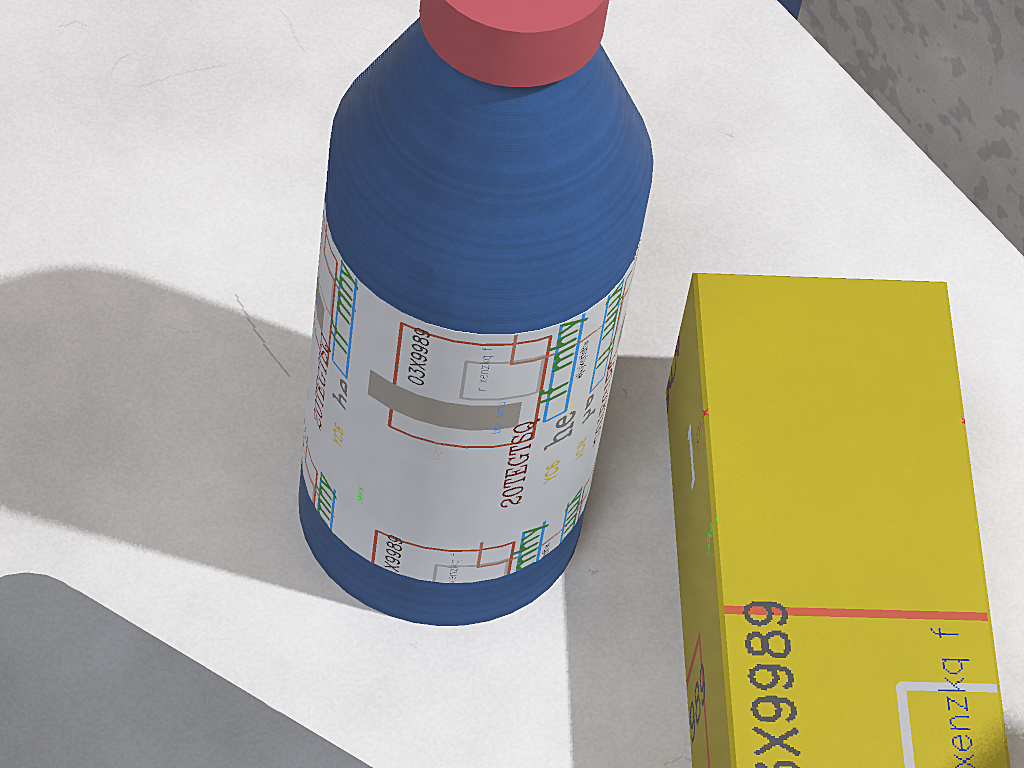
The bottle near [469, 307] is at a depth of 59.0 cm.
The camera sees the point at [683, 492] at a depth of 67.7 cm.
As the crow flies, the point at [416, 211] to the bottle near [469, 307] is 2.0 cm.
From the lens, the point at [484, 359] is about 60.1 cm away.
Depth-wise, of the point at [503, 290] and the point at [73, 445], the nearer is the point at [503, 290].
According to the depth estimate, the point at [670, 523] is 68.8 cm from the camera.
